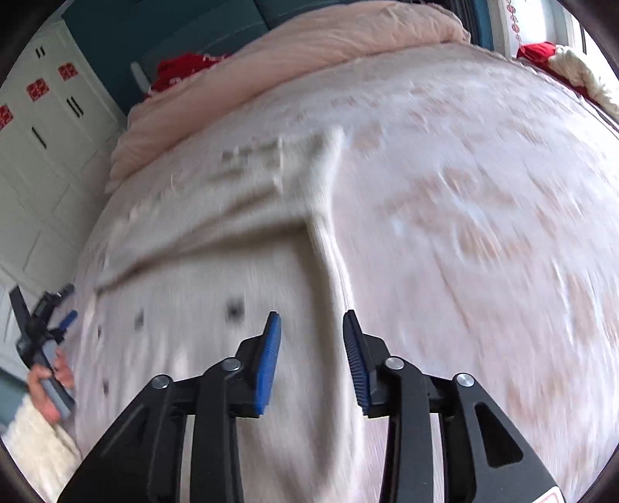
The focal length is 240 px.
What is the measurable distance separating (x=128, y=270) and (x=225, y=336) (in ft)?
0.849

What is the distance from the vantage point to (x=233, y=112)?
24.20 inches

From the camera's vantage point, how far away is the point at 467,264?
0.157 m

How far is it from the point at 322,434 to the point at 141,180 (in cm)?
82.8

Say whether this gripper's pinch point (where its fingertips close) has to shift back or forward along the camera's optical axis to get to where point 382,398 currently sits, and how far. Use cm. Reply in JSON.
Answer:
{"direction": "back", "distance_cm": 6.4}

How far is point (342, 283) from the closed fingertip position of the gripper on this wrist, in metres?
0.061

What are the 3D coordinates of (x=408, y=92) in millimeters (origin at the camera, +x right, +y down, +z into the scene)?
(185, -320, 347)

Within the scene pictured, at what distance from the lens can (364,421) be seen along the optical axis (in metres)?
0.122

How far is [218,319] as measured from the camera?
0.193 m

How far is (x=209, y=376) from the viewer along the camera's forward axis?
6.7 centimetres

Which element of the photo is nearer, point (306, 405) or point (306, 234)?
point (306, 405)

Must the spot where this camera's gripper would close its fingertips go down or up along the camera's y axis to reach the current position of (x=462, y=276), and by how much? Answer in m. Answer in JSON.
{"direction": "up", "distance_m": 0.025}

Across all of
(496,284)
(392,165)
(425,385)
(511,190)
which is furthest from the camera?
(392,165)

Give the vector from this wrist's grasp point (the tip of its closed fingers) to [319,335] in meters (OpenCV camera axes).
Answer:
(0.005, 0.016, 0.034)

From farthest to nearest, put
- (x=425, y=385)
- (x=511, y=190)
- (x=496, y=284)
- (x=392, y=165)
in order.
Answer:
(x=392, y=165), (x=511, y=190), (x=496, y=284), (x=425, y=385)

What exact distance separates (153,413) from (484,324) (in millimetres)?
178

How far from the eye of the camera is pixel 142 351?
202 millimetres

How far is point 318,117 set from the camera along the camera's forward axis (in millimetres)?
374

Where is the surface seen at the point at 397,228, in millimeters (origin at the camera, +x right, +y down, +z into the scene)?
(75, -28, 198)

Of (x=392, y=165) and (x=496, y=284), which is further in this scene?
(x=392, y=165)

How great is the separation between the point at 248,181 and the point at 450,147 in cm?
26.1

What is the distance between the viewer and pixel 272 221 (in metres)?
0.233

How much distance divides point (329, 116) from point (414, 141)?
0.175 metres

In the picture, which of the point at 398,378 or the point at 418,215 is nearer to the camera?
the point at 398,378

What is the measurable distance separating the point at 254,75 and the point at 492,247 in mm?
810

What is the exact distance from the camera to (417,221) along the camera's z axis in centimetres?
19.6

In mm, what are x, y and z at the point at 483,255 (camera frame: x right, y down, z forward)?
(137, -5, 157)
